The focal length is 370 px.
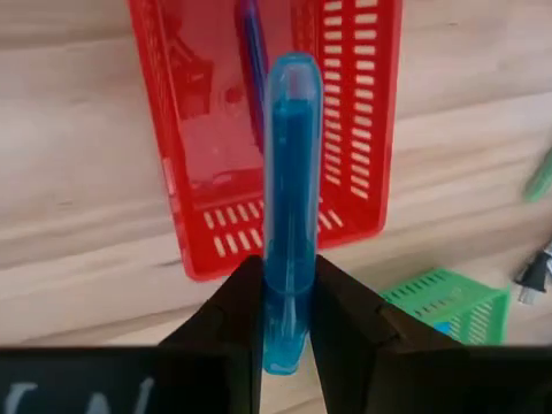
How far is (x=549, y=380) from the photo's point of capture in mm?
38

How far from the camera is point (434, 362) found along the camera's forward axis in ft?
0.146

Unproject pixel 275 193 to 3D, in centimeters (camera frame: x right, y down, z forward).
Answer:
(0.0, -0.3, 7.7)

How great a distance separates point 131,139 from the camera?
0.653ft

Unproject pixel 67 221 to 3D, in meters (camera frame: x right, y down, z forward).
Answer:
(-0.119, 0.008, 0.203)

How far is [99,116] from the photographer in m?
0.188

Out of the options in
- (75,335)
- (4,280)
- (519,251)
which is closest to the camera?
(4,280)

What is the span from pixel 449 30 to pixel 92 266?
26.9 centimetres

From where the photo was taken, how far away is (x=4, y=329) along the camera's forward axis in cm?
21.4

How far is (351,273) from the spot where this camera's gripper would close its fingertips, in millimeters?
201

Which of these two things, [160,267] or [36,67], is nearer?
[36,67]

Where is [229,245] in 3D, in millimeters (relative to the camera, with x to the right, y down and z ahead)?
(-26, 21, 203)

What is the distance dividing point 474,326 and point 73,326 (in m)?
0.319

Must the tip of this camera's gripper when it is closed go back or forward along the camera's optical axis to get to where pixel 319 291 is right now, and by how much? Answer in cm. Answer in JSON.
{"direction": "back", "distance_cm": 2.3}

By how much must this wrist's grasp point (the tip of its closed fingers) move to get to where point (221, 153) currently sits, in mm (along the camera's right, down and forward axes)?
(-36, -52, 109)

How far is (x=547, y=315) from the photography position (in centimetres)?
43.9

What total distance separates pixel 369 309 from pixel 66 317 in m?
0.221

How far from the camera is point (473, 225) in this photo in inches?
12.99

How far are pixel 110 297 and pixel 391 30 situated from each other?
0.715 ft

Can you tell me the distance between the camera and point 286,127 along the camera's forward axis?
0.239 ft

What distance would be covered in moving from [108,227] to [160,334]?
0.091 meters

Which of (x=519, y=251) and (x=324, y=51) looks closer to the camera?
(x=324, y=51)

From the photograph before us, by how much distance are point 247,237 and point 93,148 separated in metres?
0.096

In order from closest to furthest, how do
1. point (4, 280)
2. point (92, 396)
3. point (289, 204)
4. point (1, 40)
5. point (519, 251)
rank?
point (92, 396) → point (289, 204) → point (1, 40) → point (4, 280) → point (519, 251)

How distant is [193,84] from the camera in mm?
197

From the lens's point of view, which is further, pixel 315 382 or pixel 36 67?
pixel 315 382

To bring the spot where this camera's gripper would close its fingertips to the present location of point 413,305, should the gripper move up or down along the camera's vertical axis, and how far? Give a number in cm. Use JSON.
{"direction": "down", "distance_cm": 5.8}
